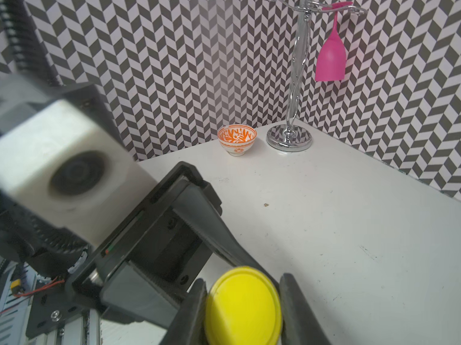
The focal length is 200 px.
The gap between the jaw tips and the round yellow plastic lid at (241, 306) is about 1 cm.
